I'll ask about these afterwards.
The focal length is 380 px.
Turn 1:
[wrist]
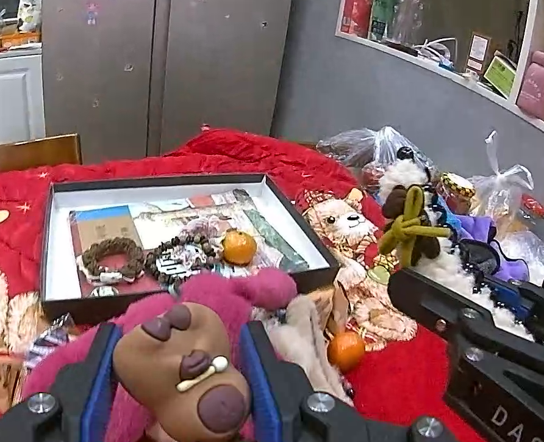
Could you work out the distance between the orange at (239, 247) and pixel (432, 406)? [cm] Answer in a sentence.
The direct distance between the orange at (239, 247) and pixel (432, 406) works out to 27.3 cm.

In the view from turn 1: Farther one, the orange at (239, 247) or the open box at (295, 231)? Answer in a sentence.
Between the orange at (239, 247) and the open box at (295, 231), the object deeper in the scene is the open box.

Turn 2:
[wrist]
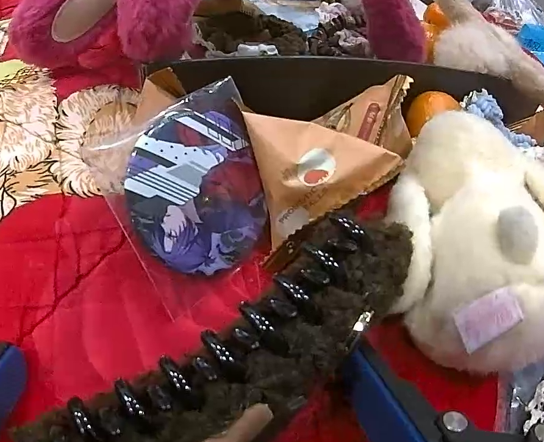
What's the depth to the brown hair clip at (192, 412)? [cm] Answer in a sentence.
The range from the camera to the brown hair clip at (192, 412) is 7.4 cm.

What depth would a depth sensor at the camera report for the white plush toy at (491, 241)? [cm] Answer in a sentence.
Seen from the camera, the white plush toy at (491, 241) lies at a depth of 9.7 cm.

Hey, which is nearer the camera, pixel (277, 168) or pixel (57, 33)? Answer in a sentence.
Comparing pixel (277, 168) and pixel (57, 33), the smaller distance from the camera belongs to pixel (277, 168).

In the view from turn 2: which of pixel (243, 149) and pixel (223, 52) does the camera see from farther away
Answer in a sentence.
Of pixel (243, 149) and pixel (223, 52), the one with the larger depth is pixel (223, 52).

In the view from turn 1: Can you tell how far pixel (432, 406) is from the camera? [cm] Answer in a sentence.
The scene depth at pixel (432, 406) is 32.3 cm.

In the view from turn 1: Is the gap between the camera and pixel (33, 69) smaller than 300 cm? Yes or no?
Yes.

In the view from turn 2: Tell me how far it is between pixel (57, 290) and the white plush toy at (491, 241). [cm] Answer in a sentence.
A straight line from pixel (57, 290) to the white plush toy at (491, 241) would be 13.8 cm long.

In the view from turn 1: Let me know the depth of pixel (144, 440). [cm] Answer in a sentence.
Along the camera's viewing axis, pixel (144, 440) is 23.7 cm out.

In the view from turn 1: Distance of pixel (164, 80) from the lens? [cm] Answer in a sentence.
In camera coordinates, pixel (164, 80) has a depth of 124.8 cm.

